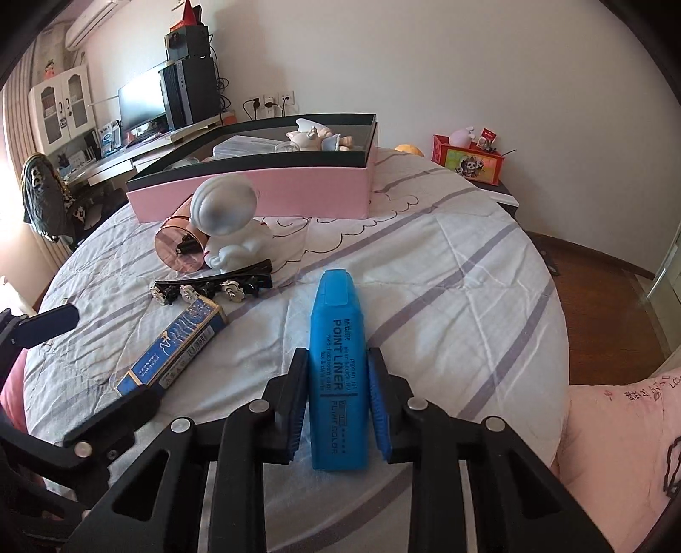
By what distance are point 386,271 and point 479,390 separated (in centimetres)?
9.3

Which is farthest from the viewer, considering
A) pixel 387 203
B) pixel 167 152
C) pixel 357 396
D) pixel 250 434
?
pixel 167 152

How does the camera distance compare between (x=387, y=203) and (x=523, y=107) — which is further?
(x=523, y=107)

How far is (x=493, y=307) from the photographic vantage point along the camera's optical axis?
0.455 ft

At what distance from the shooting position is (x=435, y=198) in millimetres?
238

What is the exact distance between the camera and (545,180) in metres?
1.09

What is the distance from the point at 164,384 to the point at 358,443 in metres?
0.10

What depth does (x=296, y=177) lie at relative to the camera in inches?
7.78

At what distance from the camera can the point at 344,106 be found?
1107 millimetres

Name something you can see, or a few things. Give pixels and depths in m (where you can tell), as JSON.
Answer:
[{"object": "big blue highlighter", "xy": [338, 361], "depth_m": 0.108}, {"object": "pink pillow", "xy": [625, 425]}, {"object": "red box", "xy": [468, 159], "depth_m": 0.993}]

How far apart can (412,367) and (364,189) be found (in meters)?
0.14

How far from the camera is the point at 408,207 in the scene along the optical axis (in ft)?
0.74

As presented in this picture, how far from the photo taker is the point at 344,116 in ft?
1.13

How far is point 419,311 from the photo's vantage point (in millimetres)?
141

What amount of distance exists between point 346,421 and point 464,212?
0.695 feet

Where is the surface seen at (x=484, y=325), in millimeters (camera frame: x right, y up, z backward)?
(84, -19, -130)

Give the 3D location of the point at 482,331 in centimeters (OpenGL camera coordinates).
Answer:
(8.1, -2.2, -12.8)
